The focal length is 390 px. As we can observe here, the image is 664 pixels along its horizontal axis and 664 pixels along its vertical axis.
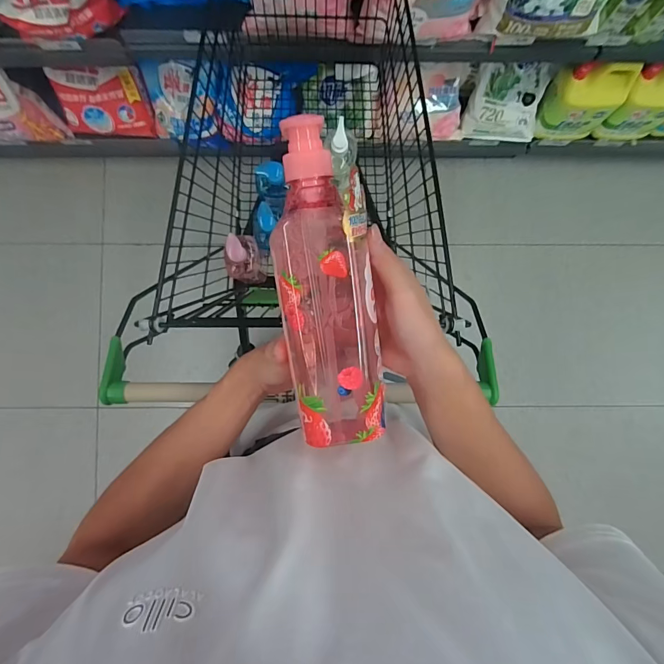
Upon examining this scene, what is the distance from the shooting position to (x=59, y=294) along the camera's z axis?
1577 millimetres

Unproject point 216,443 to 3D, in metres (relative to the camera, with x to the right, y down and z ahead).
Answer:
(-0.116, 0.113, 0.398)

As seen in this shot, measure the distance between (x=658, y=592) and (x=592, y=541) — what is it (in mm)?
47

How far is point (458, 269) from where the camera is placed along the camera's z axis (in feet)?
4.863

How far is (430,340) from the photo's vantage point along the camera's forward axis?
1.048ft

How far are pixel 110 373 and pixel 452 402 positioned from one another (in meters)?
0.440

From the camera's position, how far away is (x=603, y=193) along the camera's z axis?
1.618m

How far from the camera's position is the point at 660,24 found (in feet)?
3.200

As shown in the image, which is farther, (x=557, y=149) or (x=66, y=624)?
(x=557, y=149)

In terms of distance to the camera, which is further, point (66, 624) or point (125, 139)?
point (125, 139)

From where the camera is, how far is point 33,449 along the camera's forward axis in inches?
62.20

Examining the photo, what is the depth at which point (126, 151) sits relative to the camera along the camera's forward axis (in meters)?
1.440

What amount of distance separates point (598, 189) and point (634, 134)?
24.5 centimetres

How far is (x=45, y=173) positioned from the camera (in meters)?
1.494

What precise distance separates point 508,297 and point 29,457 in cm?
198.8

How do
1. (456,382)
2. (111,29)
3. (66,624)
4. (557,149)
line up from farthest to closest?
(557,149) → (111,29) → (456,382) → (66,624)

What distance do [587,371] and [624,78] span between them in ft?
3.183

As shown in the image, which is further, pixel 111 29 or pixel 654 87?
pixel 654 87

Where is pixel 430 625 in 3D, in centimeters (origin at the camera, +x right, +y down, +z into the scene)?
(4.7, 14.1, 18.5)

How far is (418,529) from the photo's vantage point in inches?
9.85

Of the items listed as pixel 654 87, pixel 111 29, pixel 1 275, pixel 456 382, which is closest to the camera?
pixel 456 382

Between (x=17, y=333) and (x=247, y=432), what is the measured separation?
1.582m

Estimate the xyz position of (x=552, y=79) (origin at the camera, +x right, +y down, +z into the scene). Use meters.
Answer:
(0.699, -0.795, 1.265)
